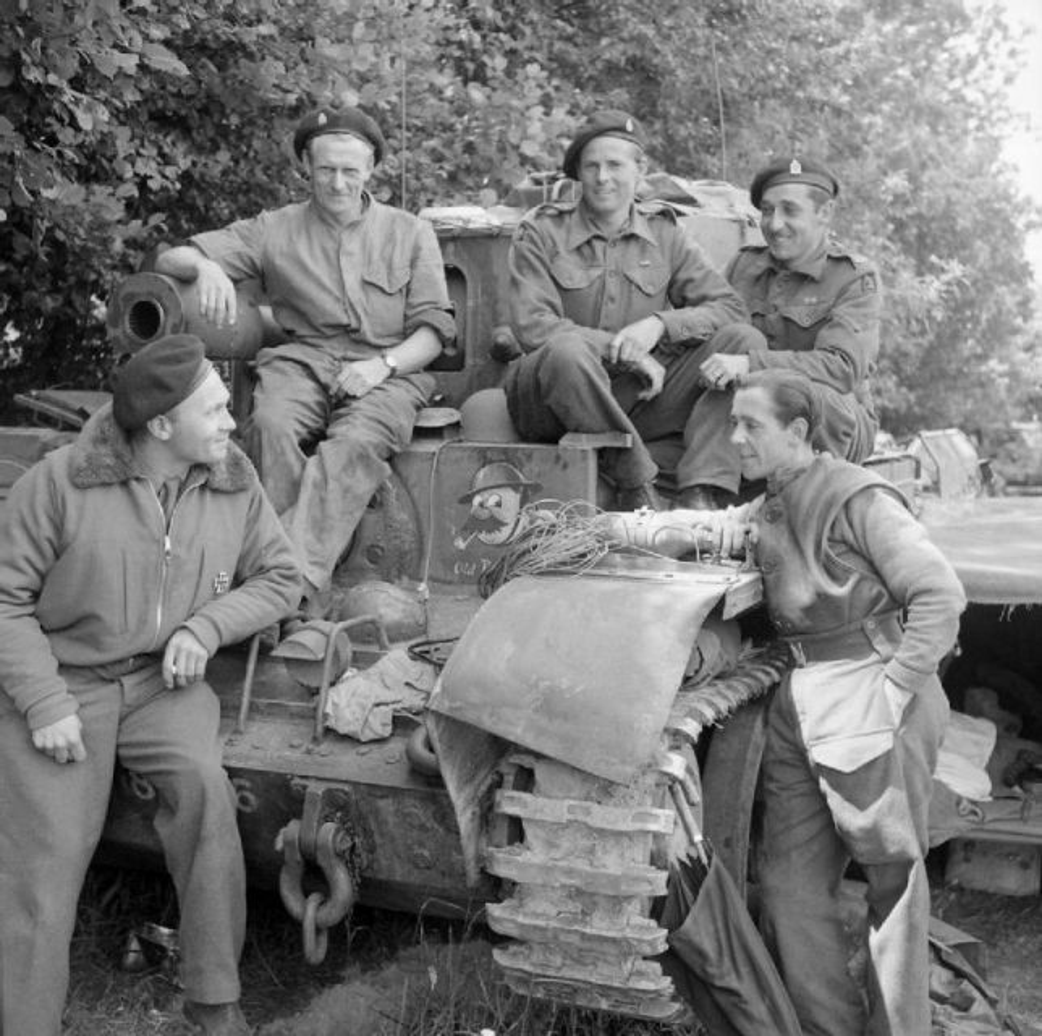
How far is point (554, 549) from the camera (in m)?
3.863
